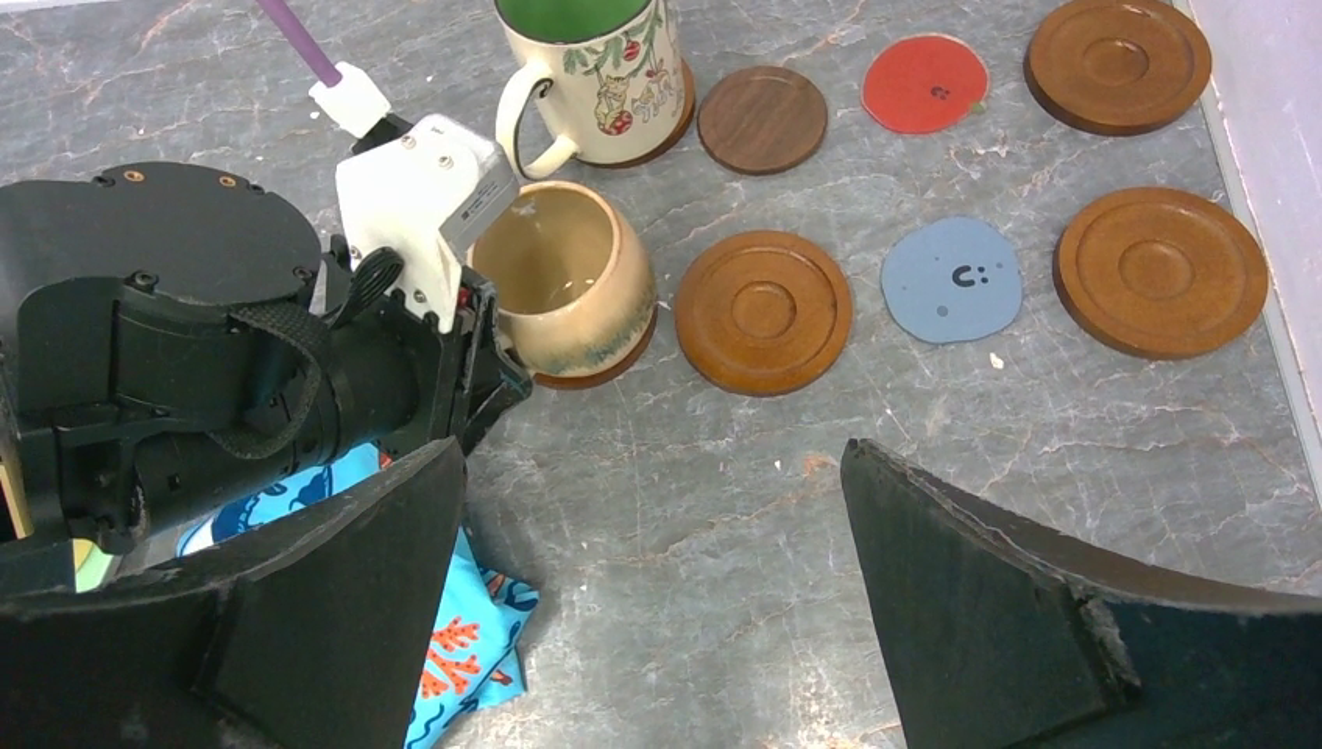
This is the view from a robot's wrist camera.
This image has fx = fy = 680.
Query: Which is the smaller object in reality, the ringed brown coaster at (764, 303) or the blue-grey coaster at (951, 284)?
Result: blue-grey coaster
Query: In the camera view, which way is the beige mug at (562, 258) from the blue-grey coaster at (951, 284): left or right?
Result: left
Query: To put the beige mug where the ringed brown coaster at (764, 303) is, should it go right or left in the photo?
Result: right
